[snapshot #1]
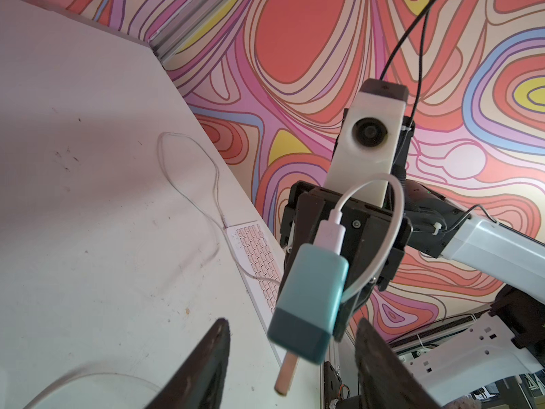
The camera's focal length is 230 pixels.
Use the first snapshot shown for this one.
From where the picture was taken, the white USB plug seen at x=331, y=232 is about 5.2 in away.
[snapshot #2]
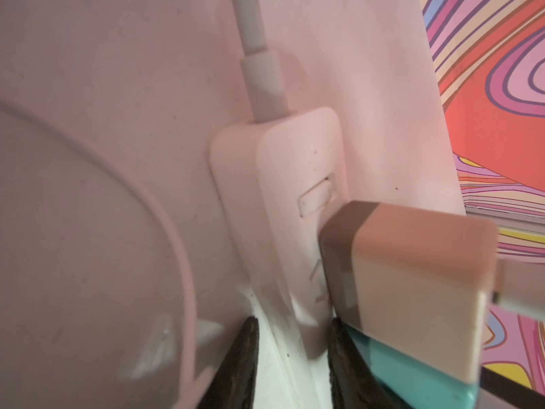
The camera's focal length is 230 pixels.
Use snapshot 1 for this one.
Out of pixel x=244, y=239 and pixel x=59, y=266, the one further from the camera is pixel x=244, y=239.
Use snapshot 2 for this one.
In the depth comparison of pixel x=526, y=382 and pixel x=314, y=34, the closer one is pixel x=314, y=34.
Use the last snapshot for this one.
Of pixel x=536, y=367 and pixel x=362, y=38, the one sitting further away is pixel x=536, y=367.
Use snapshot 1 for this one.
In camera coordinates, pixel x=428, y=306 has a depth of 25.6 in.
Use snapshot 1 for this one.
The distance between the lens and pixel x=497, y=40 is 16.6 in.
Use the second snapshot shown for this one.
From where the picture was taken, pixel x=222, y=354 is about 3.6 in away.
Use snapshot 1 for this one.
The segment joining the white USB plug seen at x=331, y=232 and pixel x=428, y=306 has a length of 28.6 in.
